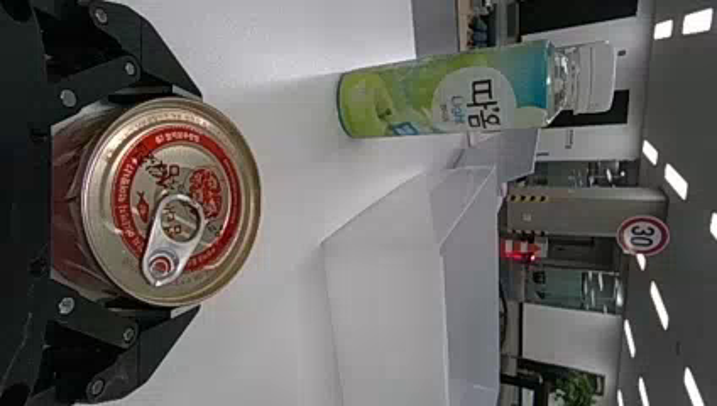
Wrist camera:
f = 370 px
| sensor-to-surface at (237,288) distance | 20.3 cm. |
